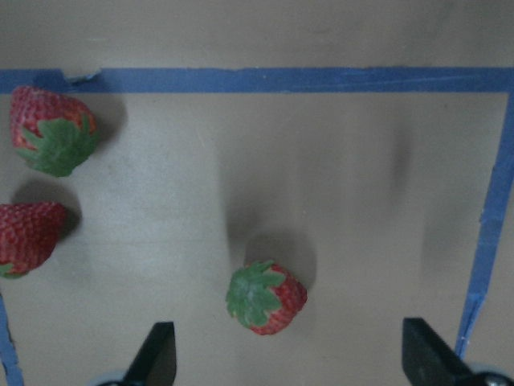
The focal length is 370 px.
fingertips—the strawberry seen at (x=267, y=297) distance? Roughly is fine.
Answer: ~2 centimeters.
